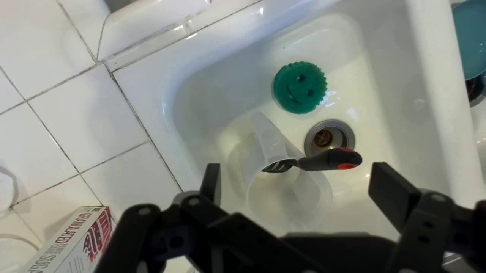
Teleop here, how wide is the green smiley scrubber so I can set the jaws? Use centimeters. 10.3 centimeters
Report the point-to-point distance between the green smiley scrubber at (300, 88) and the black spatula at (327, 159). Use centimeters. 25.6 centimeters
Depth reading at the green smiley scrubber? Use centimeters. 52.1 centimeters
